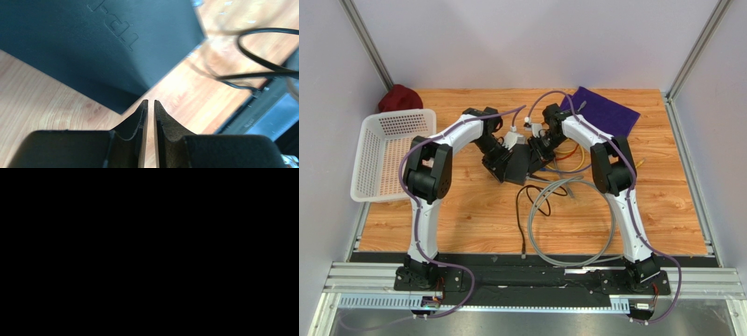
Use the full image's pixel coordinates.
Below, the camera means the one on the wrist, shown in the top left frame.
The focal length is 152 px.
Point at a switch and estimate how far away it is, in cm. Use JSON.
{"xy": [98, 45], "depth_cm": 9.1}
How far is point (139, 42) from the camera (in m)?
0.10
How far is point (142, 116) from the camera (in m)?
0.10
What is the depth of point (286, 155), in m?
0.68
